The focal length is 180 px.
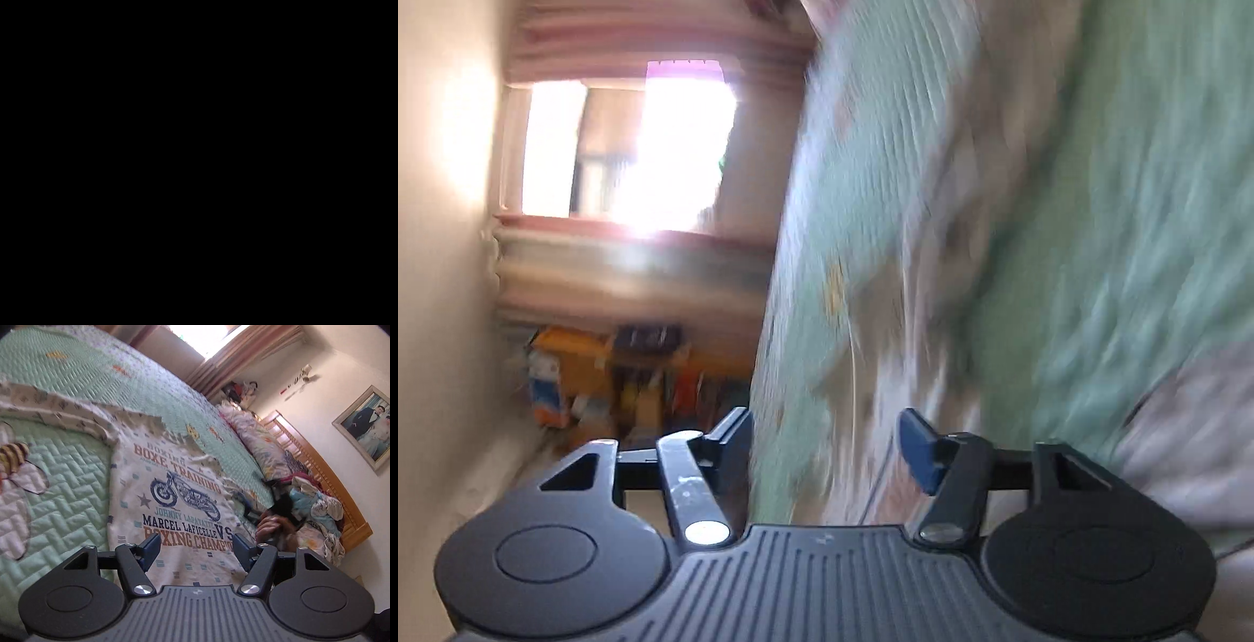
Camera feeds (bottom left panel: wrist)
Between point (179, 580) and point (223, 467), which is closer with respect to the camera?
point (179, 580)

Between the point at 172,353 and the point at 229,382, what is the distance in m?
0.88

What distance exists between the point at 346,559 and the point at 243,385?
2.47m

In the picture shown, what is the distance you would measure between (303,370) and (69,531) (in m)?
2.71

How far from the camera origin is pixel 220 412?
1.70m

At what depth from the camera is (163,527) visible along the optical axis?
0.871ft

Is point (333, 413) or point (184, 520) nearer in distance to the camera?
point (184, 520)

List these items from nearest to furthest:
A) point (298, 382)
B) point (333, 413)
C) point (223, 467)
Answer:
point (223, 467), point (333, 413), point (298, 382)

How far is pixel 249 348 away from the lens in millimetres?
1843

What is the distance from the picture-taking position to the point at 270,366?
2.13 meters

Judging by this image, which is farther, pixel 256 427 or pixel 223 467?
pixel 256 427

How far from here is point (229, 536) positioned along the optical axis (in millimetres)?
388

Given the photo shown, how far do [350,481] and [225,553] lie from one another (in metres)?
1.65

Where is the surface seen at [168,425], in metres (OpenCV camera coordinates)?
(-0.092, -0.209, 0.532)

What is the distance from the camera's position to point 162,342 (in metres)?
1.65

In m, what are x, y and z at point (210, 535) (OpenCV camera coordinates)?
(0.025, 0.081, 0.344)

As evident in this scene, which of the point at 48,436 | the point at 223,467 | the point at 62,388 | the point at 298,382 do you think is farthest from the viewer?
the point at 298,382

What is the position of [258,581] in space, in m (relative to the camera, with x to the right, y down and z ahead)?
(0.025, 0.035, 0.065)

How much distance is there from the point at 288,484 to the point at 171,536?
0.97 m

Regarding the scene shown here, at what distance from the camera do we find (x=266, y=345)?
1789 mm

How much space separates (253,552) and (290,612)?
0.06m

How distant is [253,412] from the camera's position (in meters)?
2.26

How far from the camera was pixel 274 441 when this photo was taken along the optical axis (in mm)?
1391
